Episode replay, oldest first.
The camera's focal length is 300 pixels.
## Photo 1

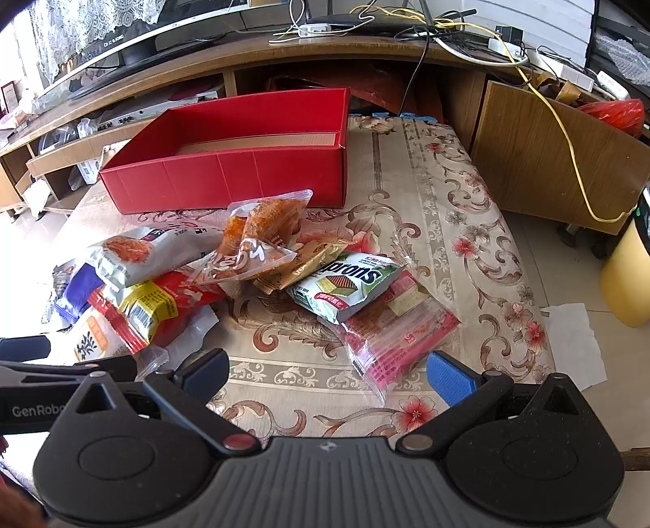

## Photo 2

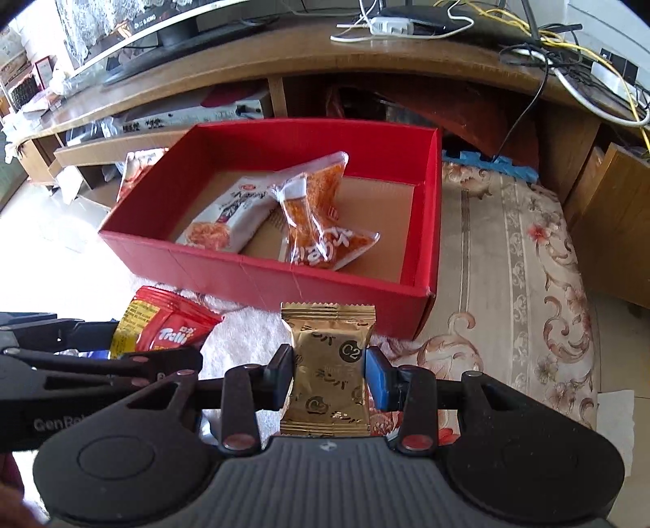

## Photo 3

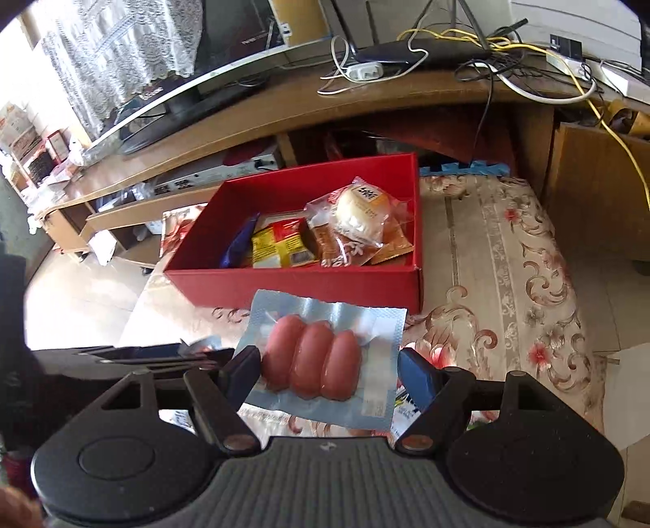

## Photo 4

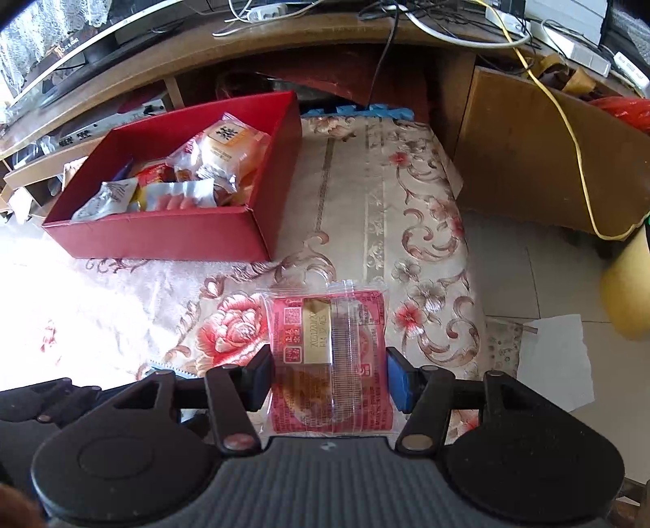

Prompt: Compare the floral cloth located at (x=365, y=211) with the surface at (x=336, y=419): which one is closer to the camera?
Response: The surface at (x=336, y=419).

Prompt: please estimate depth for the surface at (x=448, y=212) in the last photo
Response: About 25.9 cm.

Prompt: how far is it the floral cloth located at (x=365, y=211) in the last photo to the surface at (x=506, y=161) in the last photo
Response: About 24.0 cm.

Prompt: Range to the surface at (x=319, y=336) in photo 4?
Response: About 13.1 cm.

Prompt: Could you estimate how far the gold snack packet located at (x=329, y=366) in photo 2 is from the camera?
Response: About 13.6 cm.

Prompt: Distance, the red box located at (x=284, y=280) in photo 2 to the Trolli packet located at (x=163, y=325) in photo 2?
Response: About 7.9 cm.

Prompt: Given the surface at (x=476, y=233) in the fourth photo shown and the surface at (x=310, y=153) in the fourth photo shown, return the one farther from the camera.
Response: The surface at (x=476, y=233) in the fourth photo shown.

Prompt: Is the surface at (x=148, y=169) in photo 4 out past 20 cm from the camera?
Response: Yes.

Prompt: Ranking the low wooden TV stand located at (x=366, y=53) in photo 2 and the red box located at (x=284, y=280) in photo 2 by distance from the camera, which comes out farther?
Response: The low wooden TV stand.

